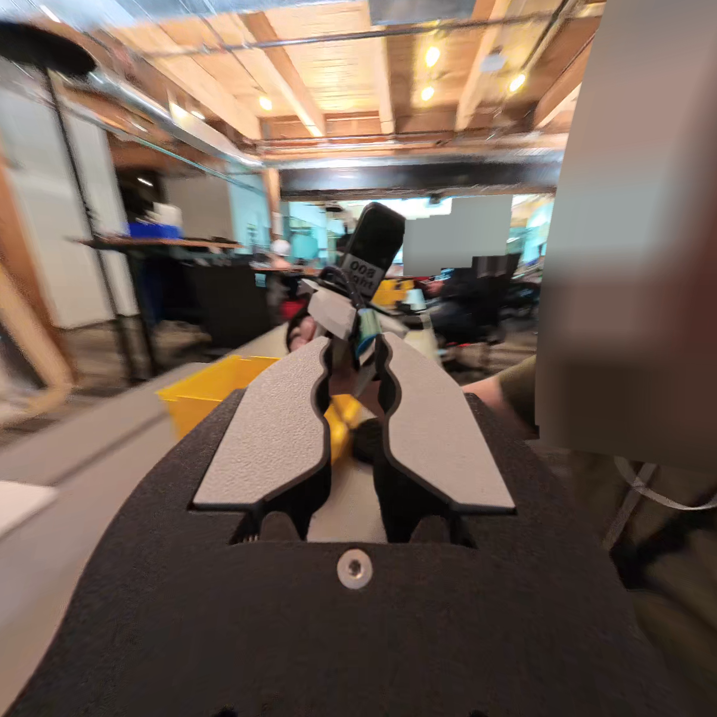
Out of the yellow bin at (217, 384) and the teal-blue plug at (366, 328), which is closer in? The teal-blue plug
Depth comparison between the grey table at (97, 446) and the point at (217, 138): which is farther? The point at (217, 138)
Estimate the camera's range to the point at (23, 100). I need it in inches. ~145.0 in
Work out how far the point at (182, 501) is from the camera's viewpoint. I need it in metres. ~0.063 m
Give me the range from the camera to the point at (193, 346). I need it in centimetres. ~332.1 cm
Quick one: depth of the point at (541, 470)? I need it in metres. ~0.071 m
